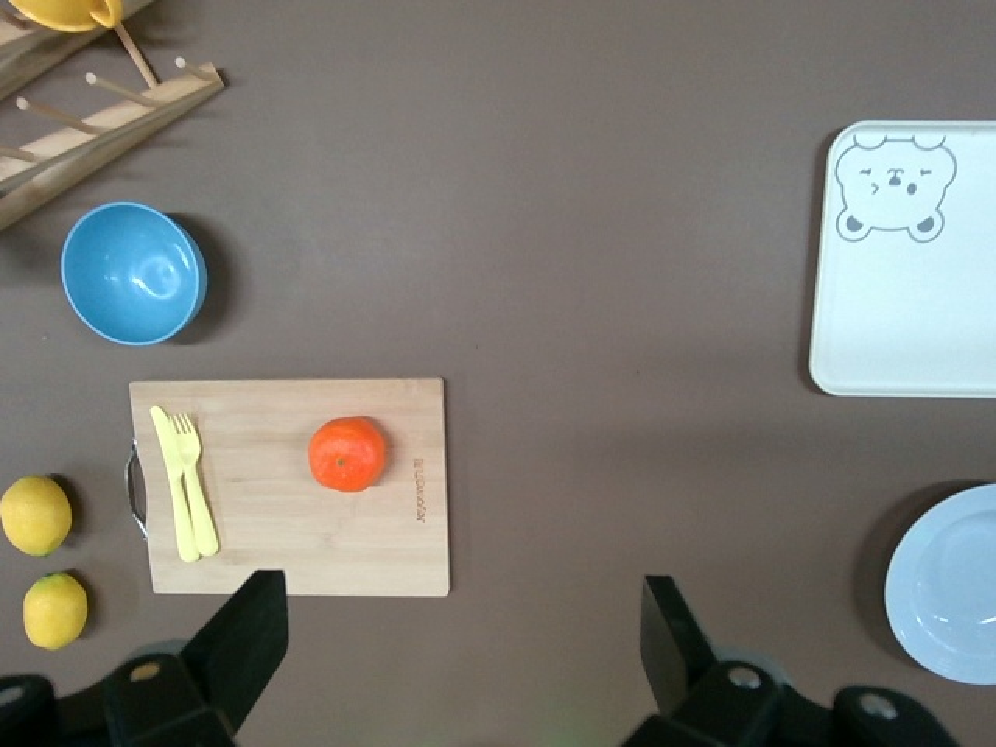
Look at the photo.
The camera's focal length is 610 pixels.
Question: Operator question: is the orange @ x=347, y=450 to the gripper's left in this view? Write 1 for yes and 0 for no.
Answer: 1

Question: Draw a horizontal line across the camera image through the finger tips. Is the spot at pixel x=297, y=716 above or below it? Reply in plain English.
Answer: The spot at pixel x=297, y=716 appears below the finger tips in the camera image.

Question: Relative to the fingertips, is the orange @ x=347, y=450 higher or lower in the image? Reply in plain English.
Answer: In the image, the orange @ x=347, y=450 appears higher than the fingertips.

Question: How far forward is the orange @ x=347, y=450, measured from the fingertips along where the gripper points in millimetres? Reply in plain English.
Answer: Around 408 millimeters to go.

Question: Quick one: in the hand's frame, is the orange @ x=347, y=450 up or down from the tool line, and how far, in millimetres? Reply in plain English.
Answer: Move the gripper 41 millimeters down.

